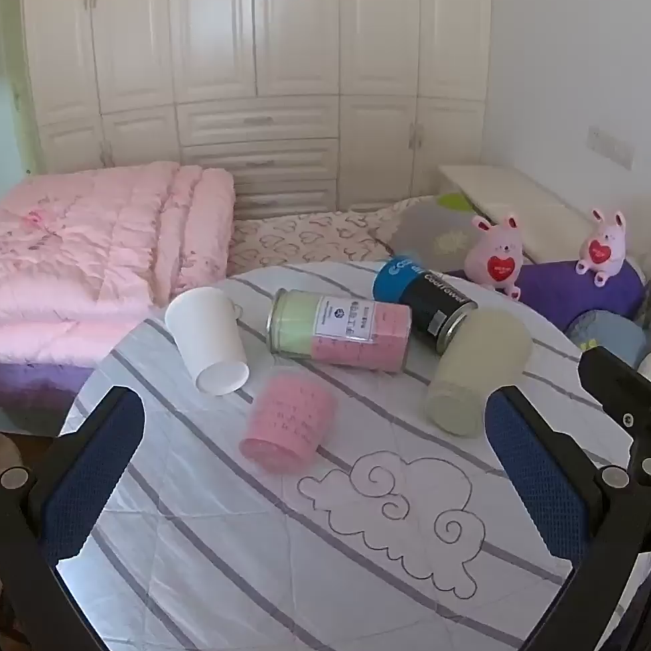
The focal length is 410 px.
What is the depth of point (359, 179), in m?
2.081
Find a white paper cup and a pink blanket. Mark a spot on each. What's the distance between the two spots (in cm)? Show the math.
White paper cup: at (199, 317), depth ~ 36.9 cm
Pink blanket: at (73, 260), depth ~ 88.3 cm
Gap across the image ~ 47.9 cm
Depth gap = 88.3 - 36.9 = 51.4 cm
Straight-line distance = sqrt(gap across the image**2 + depth gap**2) = sqrt(47.9**2 + 51.4**2) = 70.3 cm
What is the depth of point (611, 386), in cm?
11.4
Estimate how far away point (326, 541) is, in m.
0.245
